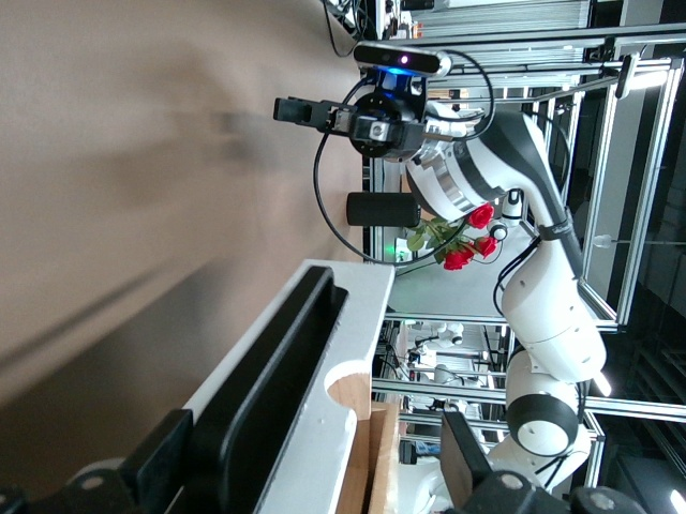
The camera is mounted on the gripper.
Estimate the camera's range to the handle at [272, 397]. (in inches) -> About 6.8 inches.
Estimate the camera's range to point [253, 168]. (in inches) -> About 22.0 inches.
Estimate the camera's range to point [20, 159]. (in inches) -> About 9.4 inches.
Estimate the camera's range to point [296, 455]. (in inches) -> About 6.3 inches.
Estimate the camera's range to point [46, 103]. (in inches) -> About 9.9 inches.
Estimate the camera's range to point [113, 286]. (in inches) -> About 12.5 inches.
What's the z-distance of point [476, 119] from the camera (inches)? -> About 19.0 inches.
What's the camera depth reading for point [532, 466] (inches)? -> About 23.1 inches.
